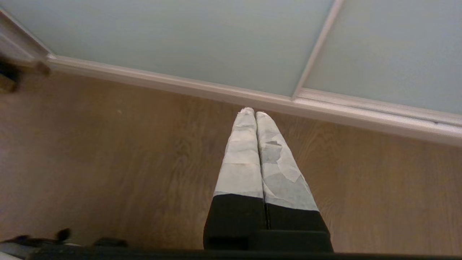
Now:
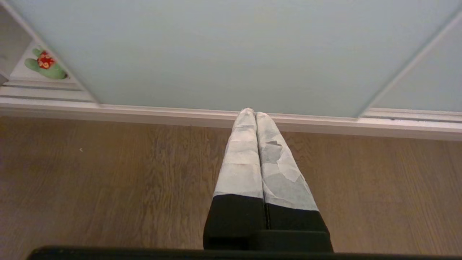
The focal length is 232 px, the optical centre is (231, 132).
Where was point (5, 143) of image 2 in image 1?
[56, 96]
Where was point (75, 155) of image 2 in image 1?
[114, 115]
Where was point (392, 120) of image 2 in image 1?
[435, 123]
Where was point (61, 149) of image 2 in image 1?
[103, 108]
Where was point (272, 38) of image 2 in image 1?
[320, 25]
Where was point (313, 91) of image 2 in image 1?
[354, 84]
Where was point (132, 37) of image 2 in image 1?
[178, 10]
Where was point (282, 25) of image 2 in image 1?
[334, 13]
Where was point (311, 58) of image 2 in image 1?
[359, 50]
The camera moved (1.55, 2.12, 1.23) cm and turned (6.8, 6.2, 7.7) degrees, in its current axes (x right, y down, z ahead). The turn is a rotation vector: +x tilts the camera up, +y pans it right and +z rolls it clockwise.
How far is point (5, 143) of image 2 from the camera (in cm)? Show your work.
Same point in image 1: (56, 96)
Lens distortion: small
Without the rotation = (56, 96) rotated by (-6.8, -6.2, -7.7) degrees = (12, 149)
Parallax in x = 12 - 5 = 7 px, too small to triangulate
Depth by eye ≈ 76.7 cm
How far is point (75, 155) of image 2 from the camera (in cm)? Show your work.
Same point in image 1: (114, 115)
Lens distortion: small
Without the rotation = (114, 115) rotated by (-6.8, -6.2, -7.7) degrees = (81, 161)
Parallax in x = 81 - 75 = 6 px, too small to triangulate
Depth by eye ≈ 75.6 cm
